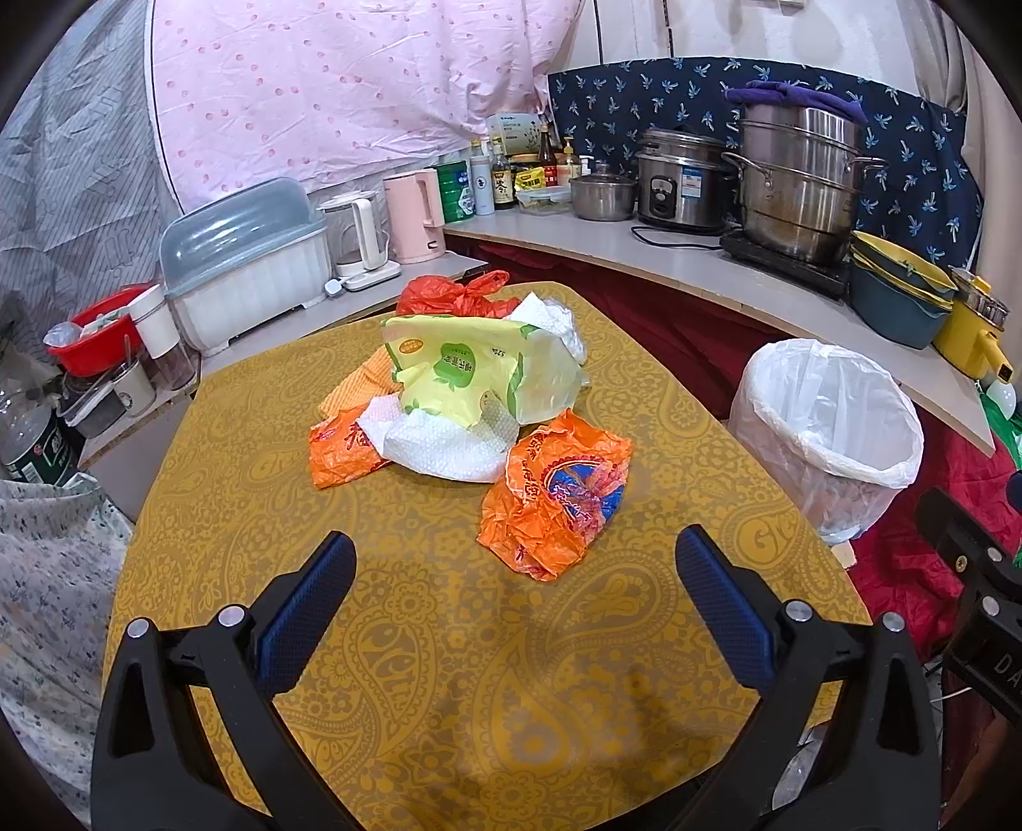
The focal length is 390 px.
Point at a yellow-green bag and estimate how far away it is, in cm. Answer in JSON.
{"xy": [467, 374], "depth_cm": 33.7}
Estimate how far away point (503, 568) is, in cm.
26.7
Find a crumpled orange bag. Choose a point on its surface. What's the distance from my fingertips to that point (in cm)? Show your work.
Where the fingertips would meet: pixel (512, 517), depth ≈ 13.1 cm
Crumpled orange bag: pixel (556, 499), depth ≈ 27.5 cm
Forward = object depth - fingertip depth = 27.5 - 13.1 = 14.4 cm
Right of the fingertips ≈ 3.1 cm
Down from the fingertips ≈ 2.6 cm
Distance = √(forward² + right² + down²) = √(14.4² + 3.1² + 2.6²) = 15.0 cm
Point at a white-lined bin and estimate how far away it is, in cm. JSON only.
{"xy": [824, 429], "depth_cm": 45.5}
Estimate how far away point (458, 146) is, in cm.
106.8
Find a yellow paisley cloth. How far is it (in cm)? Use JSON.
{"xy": [416, 672], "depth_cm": 20.8}
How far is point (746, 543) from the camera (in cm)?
25.4
